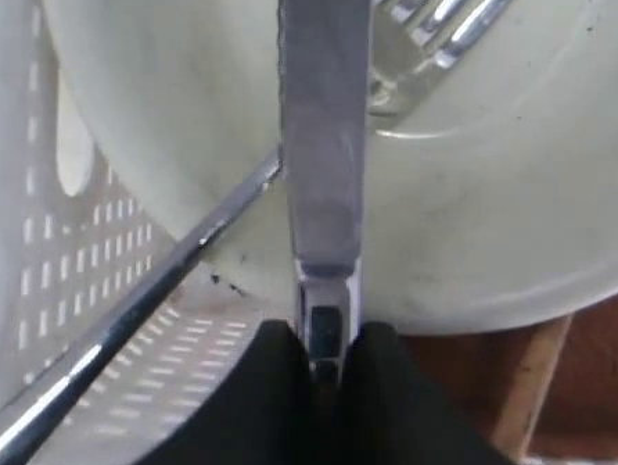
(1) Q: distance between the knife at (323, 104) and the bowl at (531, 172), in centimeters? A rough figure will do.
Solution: 7 centimeters
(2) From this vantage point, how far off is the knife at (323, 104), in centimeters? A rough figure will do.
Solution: 9 centimeters
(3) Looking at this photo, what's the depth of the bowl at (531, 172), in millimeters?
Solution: 139 millimeters
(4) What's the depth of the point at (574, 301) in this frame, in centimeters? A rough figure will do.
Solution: 12 centimeters
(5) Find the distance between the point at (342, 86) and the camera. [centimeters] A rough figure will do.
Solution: 9 centimeters
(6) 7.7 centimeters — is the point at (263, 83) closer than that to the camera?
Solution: no
